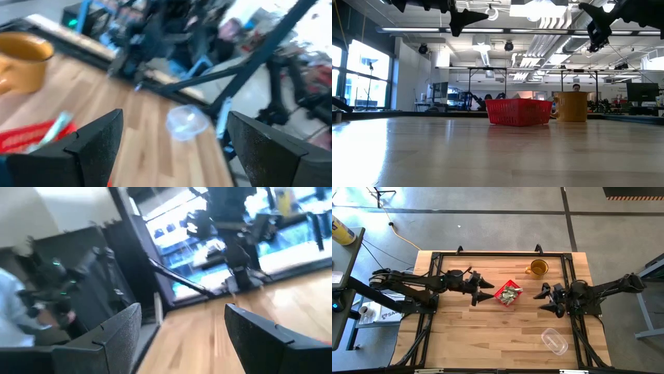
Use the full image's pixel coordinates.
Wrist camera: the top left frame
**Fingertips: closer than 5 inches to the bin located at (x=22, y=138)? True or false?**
false

